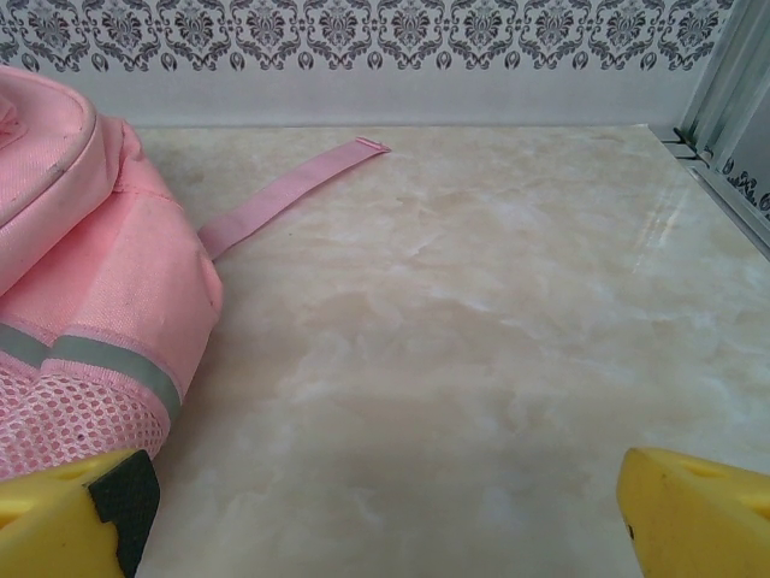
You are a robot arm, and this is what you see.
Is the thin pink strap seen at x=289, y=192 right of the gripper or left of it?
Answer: left
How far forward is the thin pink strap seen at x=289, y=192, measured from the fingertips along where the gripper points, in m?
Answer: 0.261 meters
